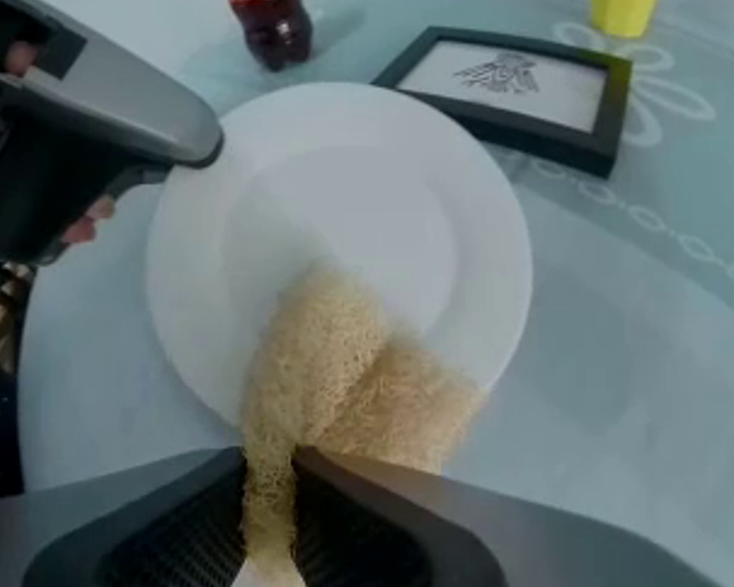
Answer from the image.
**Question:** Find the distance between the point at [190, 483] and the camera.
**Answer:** 77 millimetres

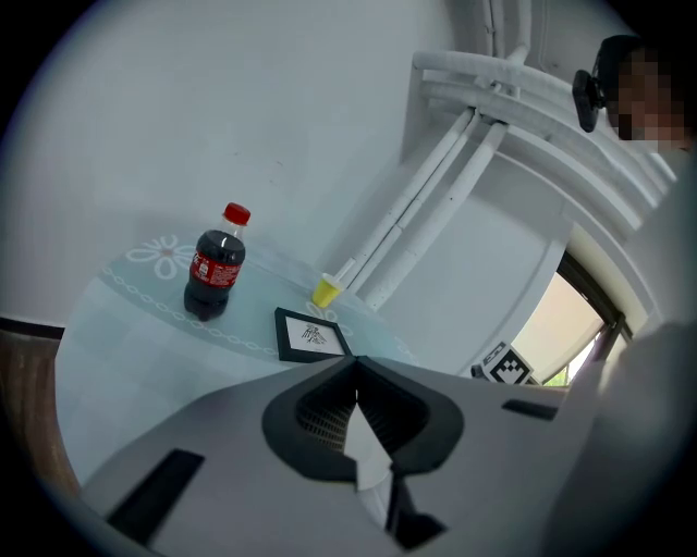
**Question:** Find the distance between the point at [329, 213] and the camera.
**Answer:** 859 millimetres

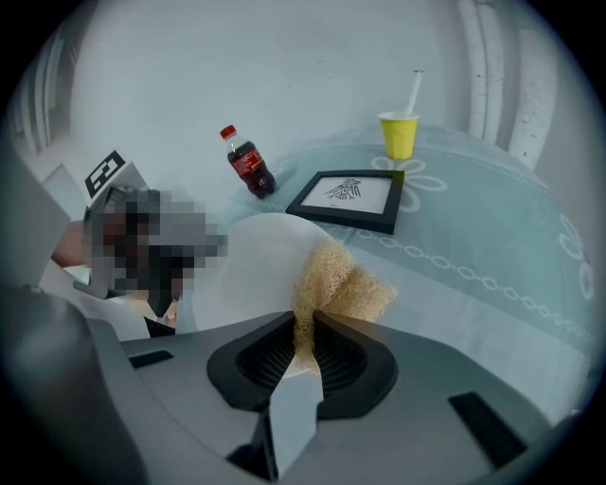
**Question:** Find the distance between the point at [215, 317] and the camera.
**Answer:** 154 millimetres

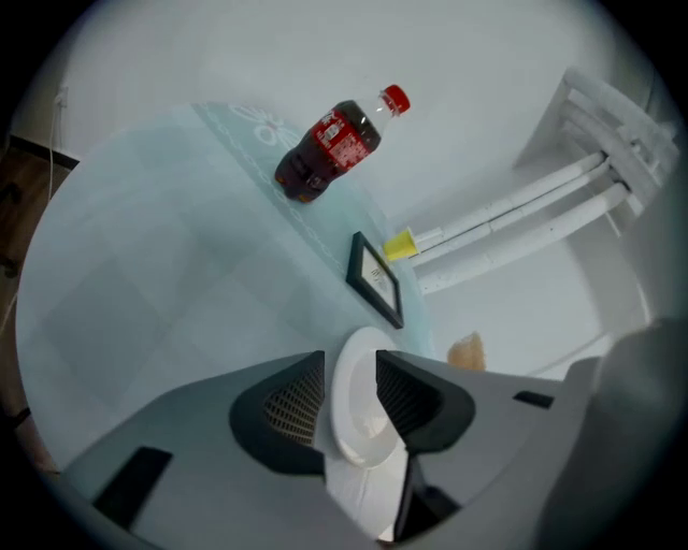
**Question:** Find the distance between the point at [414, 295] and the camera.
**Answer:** 495 millimetres

